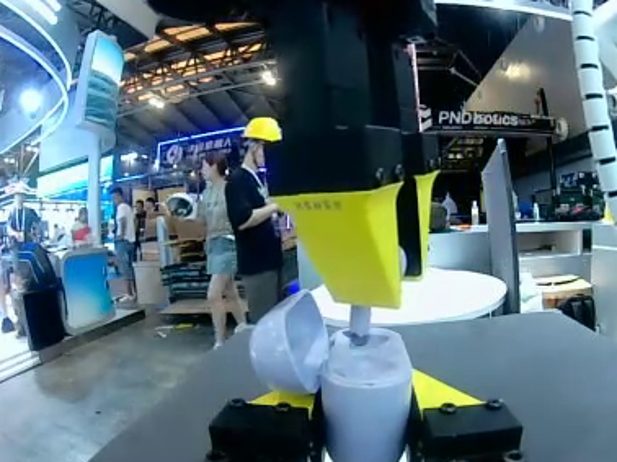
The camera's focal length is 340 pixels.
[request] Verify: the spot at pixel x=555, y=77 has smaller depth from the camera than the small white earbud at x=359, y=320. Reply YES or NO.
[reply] NO
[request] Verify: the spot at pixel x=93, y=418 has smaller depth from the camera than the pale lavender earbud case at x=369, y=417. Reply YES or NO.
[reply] NO
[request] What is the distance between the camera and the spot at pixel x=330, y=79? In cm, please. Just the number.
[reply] 6.8
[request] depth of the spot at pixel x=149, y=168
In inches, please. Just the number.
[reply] 232.9
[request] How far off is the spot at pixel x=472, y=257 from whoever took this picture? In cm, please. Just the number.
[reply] 129.8
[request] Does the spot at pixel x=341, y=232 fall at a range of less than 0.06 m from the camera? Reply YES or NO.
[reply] NO
